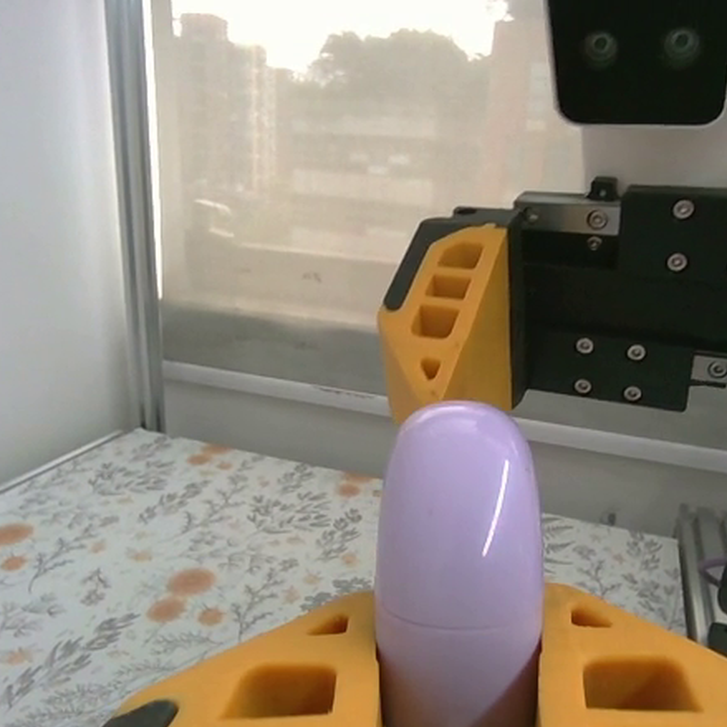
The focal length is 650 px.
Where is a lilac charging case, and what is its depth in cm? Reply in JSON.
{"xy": [461, 548], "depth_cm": 7.0}
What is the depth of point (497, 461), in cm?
7.6
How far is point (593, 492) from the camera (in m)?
0.85
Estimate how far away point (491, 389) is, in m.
0.17
